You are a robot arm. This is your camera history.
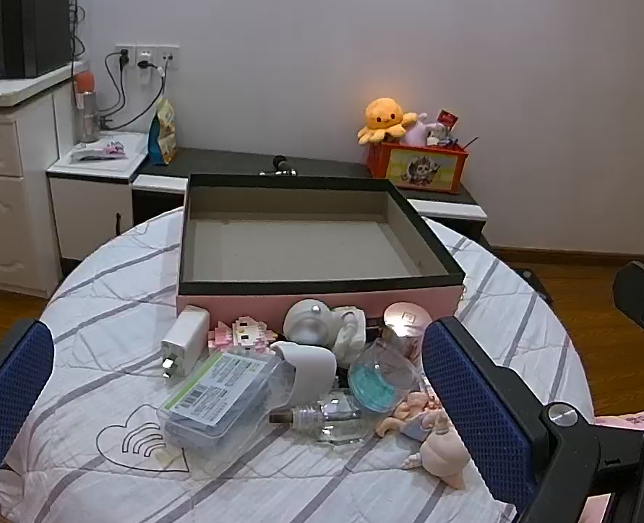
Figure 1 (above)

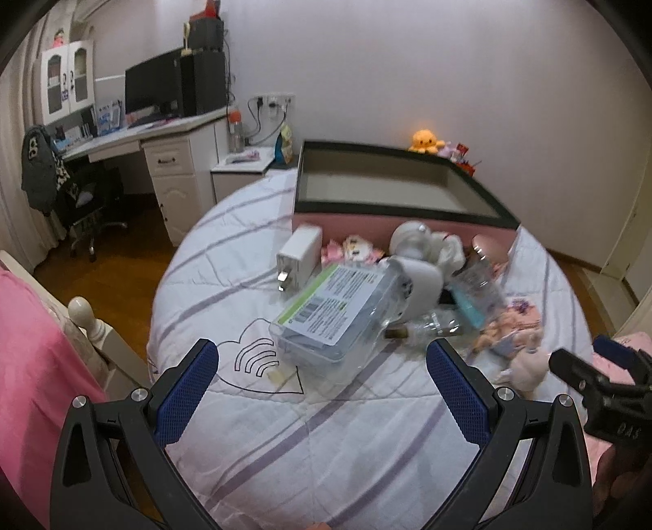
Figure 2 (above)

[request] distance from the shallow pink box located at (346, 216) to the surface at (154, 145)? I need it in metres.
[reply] They're about 1.164 m apart.
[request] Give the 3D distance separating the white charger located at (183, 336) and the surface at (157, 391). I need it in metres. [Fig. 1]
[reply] 0.050 m or so.
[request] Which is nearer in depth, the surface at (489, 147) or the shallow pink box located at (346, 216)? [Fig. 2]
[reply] The shallow pink box located at (346, 216) is nearer.
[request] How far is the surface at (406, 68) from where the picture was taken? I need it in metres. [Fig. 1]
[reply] Depth: 1.496 m.
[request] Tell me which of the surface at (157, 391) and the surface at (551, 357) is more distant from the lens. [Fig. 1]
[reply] The surface at (551, 357) is deeper.
